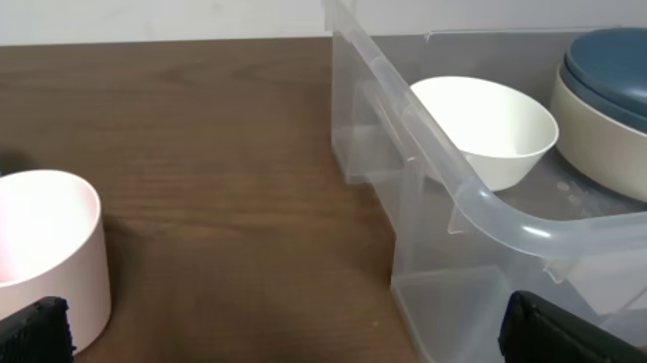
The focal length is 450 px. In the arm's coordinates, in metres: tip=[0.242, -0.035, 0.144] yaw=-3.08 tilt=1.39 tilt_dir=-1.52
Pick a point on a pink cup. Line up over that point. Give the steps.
Pink cup: pixel (17, 248)
Spot straight below the gripper: below the picture
Gap right in the picture ≈ -0.140 m
Gap up in the picture ≈ 0.117 m
Picture right, in the arm's axes = (cos(yaw), sin(yaw)) = (cos(-3.08), sin(-3.08)) = (-0.998, -0.062)
Picture up, in the arm's axes = (-sin(yaw), cos(yaw)) = (0.062, -0.998)
Move = gap right · picture right + gap up · picture up = -0.140 · (-0.998, -0.062) + 0.117 · (0.062, -0.998) = (0.147, -0.108) m
New position = tip + move = (0.242, -0.035) + (0.147, -0.108) = (0.389, -0.143) m
Distance to move = √(0.147² + (-0.108)²) = 0.182 m
Lined up before moving (within 0.02 m)? 0.182 ≥ 0.02, so no
